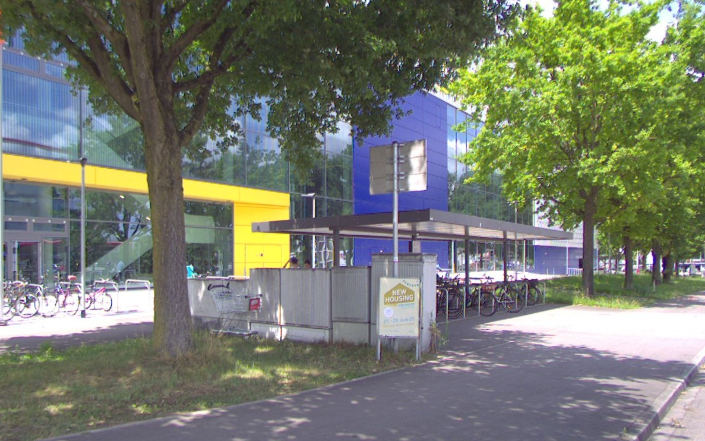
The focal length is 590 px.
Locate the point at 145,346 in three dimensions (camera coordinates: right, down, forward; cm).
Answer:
(-269, 157, 733)

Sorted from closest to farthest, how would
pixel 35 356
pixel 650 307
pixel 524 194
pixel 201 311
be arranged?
1. pixel 35 356
2. pixel 201 311
3. pixel 650 307
4. pixel 524 194

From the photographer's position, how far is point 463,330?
43.8ft

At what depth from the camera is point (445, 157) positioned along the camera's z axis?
55367 mm

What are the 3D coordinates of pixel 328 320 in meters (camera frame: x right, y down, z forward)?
(-0.46, 1.79, 10.87)

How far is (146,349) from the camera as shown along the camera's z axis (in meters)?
7.24

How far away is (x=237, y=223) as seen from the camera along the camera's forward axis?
32.3 metres

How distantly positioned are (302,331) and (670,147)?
19140 mm

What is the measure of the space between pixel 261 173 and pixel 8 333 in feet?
127

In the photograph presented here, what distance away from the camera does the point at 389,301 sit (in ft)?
29.7

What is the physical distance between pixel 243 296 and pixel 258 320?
57 cm

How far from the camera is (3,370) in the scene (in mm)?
7371

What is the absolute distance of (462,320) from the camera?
1596 cm

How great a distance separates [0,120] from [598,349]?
44.5 ft

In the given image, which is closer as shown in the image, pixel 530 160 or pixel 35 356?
pixel 35 356

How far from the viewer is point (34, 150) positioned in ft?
69.3

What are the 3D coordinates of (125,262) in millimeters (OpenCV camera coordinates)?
(-18090, 3170, 45001)

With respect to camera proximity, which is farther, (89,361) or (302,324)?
(302,324)

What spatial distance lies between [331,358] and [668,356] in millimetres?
5644

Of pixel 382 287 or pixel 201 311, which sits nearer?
pixel 382 287

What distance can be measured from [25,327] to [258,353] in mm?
6741

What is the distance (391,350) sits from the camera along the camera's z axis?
9254 mm

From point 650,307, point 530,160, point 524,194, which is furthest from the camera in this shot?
point 524,194
